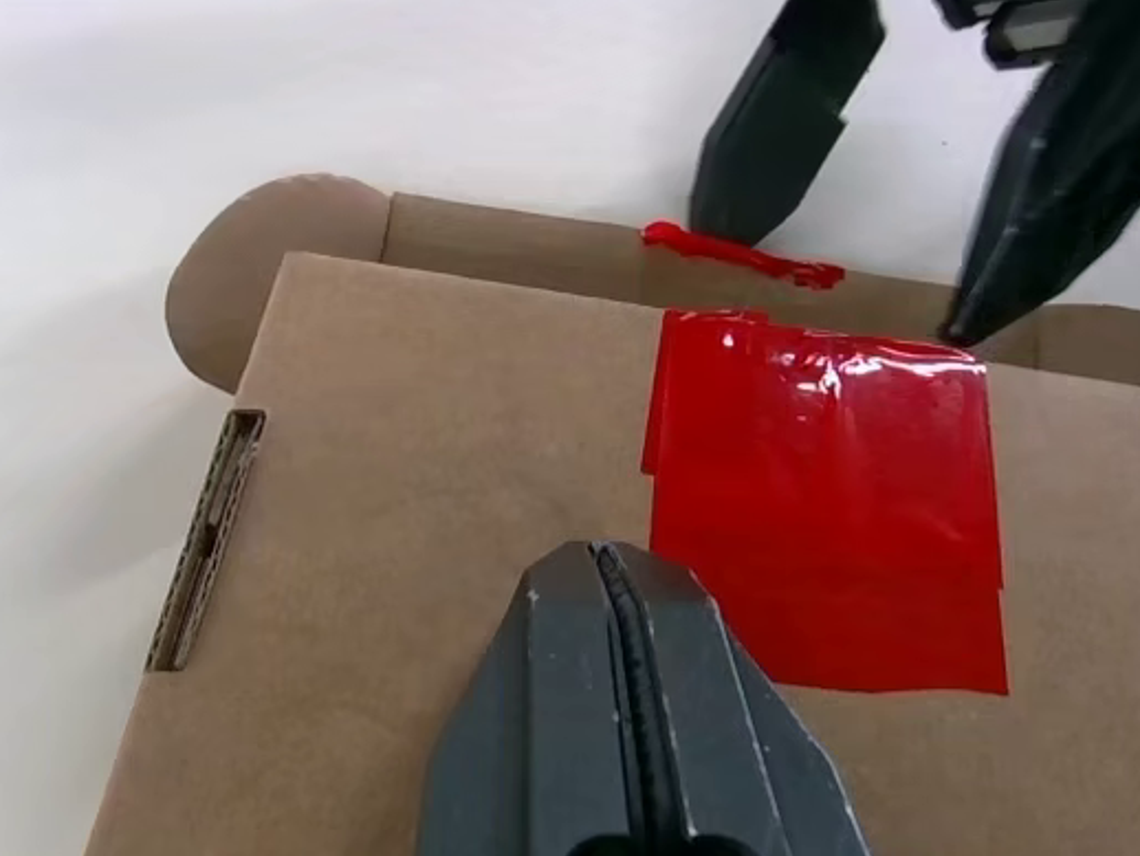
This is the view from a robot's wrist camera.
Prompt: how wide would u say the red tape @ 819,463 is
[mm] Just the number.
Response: 42

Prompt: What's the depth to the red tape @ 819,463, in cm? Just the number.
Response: 10.6

